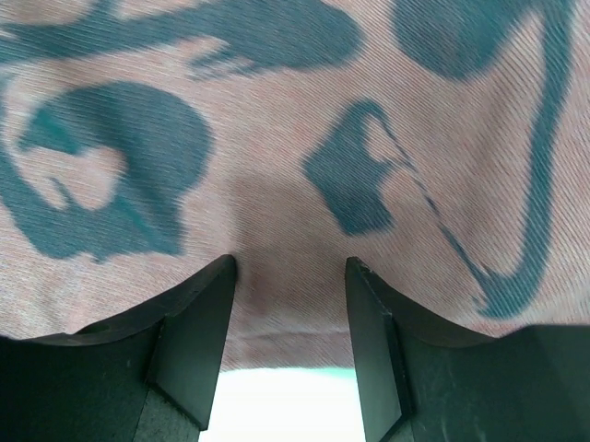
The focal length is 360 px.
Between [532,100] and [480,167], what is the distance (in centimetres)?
2.7

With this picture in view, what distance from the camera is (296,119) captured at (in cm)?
12.9

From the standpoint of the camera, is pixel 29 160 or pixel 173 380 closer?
pixel 173 380

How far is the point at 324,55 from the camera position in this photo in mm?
122

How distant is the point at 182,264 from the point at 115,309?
38mm

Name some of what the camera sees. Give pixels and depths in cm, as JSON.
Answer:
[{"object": "pillowcase", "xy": [276, 110], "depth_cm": 12.8}]

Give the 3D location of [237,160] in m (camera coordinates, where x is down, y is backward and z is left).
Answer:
(-0.021, -0.134, 0.024)

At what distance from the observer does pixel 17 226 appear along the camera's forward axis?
140 mm

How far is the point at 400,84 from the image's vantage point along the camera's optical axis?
126mm

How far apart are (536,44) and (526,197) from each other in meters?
0.053

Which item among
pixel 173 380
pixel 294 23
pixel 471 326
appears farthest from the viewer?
pixel 471 326

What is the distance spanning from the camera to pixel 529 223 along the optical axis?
13.8 cm

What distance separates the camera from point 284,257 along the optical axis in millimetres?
148

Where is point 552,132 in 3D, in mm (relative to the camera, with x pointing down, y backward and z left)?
(-31, -128, -89)

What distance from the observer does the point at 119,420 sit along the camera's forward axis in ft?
0.205

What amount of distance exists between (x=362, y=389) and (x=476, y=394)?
0.070m

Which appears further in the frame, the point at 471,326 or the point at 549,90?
the point at 471,326

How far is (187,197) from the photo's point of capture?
0.138 meters
